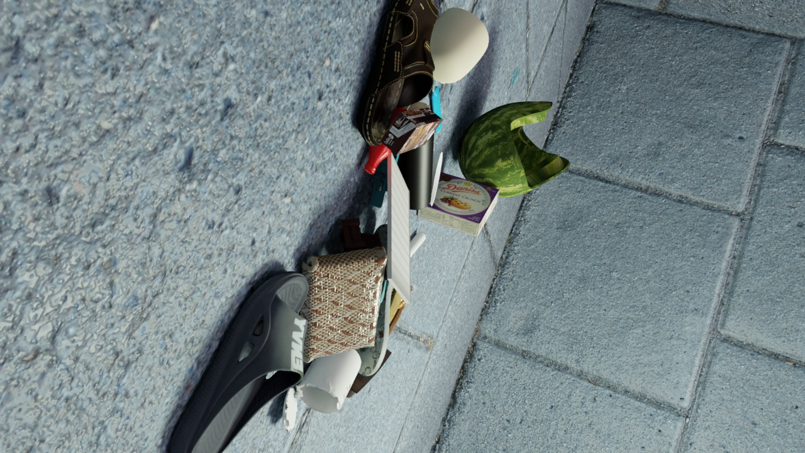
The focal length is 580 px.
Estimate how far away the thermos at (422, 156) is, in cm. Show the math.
Edges: (416, 102), (414, 210)
Real size across the view ≈ 19.1 cm
Size in pixels = √((416 - 414)² + (210 - 102)²) = 108 px
Distance = focal length × real size / size in pixels = 580 × 19.1 / 108 = 102.6 cm
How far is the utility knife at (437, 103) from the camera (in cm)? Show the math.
Edges: (433, 82), (438, 132)
Real size across the view ≈ 9.7 cm
Size in pixels = √((438 - 433)² + (132 - 82)²) = 50 px
Distance = focal length × real size / size in pixels = 580 × 9.7 / 50 = 112.5 cm
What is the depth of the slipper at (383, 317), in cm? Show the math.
Edges: (386, 225), (364, 377)
Real size across the view ≈ 27.1 cm
Size in pixels = √((386 - 364)² + (377 - 225)²) = 154 px
Distance = focal length × real size / size in pixels = 580 × 27.1 / 154 = 102.1 cm
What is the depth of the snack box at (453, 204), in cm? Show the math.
Edges: (418, 210), (480, 232)
Real size across the view ≈ 14.6 cm
Size in pixels = √((480 - 418)² + (232 - 210)²) = 66 px
Distance = focal length × real size / size in pixels = 580 × 14.6 / 66 = 128.3 cm
